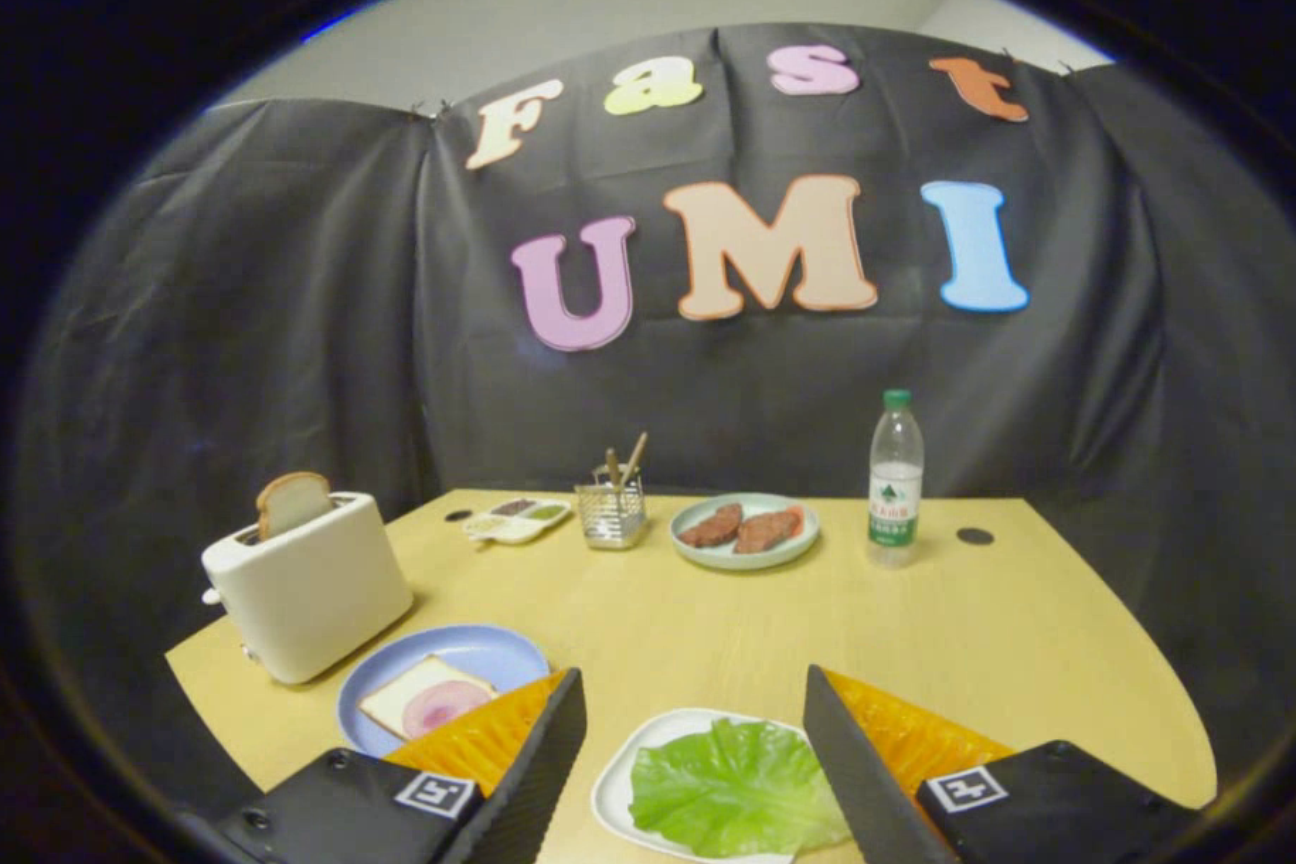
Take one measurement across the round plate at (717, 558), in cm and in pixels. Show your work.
True size ≈ 21.2 cm
Opposite edges: (670, 531), (819, 531)
Size in pixels = 819 − 670 = 149 px
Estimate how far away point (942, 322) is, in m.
0.719
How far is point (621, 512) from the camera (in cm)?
65.2
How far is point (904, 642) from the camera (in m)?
0.402
